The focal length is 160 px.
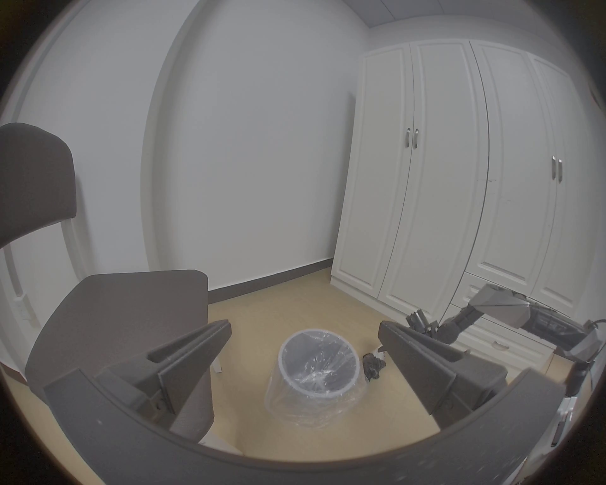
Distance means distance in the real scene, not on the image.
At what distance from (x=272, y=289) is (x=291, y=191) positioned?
0.675m

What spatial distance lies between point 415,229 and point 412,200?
0.153 m

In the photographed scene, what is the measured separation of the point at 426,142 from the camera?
63.1 centimetres

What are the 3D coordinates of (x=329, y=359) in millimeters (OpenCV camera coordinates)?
(83, 366, 444)

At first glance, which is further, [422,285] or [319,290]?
[319,290]

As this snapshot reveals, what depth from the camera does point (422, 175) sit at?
687 millimetres

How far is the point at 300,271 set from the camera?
1.302 meters

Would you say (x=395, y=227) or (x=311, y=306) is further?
(x=311, y=306)

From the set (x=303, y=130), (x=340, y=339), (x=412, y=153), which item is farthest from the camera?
(x=303, y=130)

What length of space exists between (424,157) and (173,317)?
1.107m

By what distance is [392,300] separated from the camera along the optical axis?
2.894 feet

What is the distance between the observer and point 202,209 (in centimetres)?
69.7

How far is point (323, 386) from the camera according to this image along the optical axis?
0.373 metres

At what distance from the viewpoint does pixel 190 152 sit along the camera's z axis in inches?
22.75

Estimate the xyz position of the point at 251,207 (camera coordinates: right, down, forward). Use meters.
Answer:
(-0.288, -0.196, 0.868)

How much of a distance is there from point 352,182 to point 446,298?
0.877 m

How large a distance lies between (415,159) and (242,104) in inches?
36.67

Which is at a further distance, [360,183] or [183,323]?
[360,183]

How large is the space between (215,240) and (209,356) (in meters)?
0.832

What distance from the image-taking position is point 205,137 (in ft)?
1.954

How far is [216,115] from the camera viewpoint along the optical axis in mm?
584

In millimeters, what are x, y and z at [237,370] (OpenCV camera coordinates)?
(-260, 500, 514)

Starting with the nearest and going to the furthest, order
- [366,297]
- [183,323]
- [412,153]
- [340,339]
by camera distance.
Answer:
1. [183,323]
2. [340,339]
3. [412,153]
4. [366,297]
